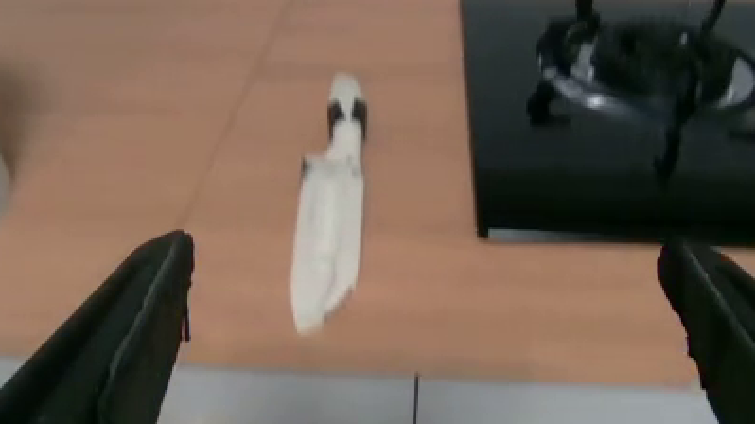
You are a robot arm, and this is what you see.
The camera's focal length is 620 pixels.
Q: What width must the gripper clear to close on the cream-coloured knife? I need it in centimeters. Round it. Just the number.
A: 4
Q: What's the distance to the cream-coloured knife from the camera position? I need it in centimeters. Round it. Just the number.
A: 35
